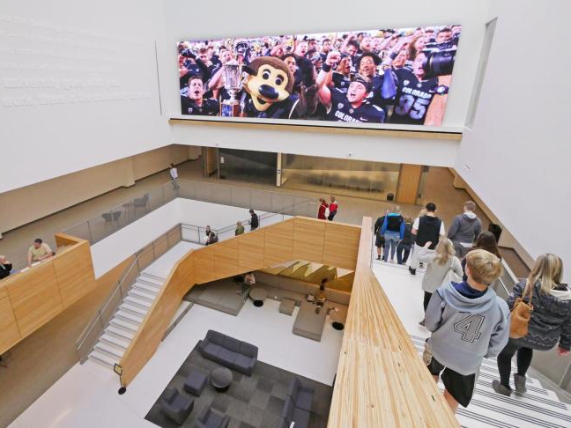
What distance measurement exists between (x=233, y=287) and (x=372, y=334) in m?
12.3

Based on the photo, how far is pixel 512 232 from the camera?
6.87 m

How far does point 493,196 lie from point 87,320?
1264 centimetres

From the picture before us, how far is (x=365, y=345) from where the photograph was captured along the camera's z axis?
2466mm

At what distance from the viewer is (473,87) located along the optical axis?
11.2m

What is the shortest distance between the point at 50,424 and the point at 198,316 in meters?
5.44

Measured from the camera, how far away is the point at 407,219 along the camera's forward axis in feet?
27.3

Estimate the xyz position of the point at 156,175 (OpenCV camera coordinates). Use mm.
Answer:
(-8034, -2376, 19367)

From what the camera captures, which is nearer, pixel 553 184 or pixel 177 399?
pixel 553 184

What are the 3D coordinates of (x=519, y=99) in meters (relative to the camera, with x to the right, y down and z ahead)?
(4.84, -2.38, 6.84)

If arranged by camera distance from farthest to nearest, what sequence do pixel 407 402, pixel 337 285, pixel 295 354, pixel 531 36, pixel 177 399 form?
pixel 337 285, pixel 295 354, pixel 177 399, pixel 531 36, pixel 407 402

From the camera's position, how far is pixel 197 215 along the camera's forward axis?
48.2 feet

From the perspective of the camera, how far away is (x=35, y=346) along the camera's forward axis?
31.1ft

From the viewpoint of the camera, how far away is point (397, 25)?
1150 cm

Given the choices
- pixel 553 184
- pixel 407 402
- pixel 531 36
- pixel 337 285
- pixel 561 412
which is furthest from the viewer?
pixel 337 285

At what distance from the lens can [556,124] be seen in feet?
17.8

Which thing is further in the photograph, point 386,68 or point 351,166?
point 351,166

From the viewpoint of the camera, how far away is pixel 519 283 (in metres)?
3.64

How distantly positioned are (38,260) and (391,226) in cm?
887

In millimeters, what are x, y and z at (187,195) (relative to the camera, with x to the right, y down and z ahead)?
(-4605, -882, 14637)

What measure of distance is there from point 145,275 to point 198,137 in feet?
23.4

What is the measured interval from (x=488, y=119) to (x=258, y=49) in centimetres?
901

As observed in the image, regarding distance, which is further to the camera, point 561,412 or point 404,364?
point 561,412
